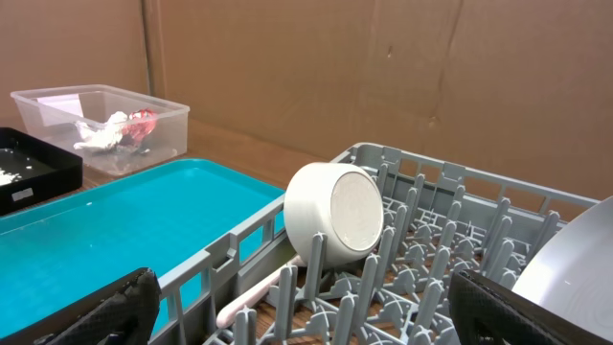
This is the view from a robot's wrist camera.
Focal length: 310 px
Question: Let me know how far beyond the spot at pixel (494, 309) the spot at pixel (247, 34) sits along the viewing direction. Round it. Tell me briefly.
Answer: The spot at pixel (247, 34) is farther by 66 cm.

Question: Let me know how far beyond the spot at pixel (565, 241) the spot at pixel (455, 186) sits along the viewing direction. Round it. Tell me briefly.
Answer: The spot at pixel (455, 186) is farther by 19 cm.

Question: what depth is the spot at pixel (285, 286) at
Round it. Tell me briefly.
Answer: Looks like 25 cm.

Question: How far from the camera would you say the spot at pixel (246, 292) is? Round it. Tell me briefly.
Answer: I'd say 28 cm.

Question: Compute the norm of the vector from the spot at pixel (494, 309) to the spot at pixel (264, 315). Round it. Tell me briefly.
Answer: Looks like 27 cm.

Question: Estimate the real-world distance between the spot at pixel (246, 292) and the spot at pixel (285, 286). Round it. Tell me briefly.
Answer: My estimate is 5 cm.

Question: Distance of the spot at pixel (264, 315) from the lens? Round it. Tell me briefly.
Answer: About 30 cm from the camera.

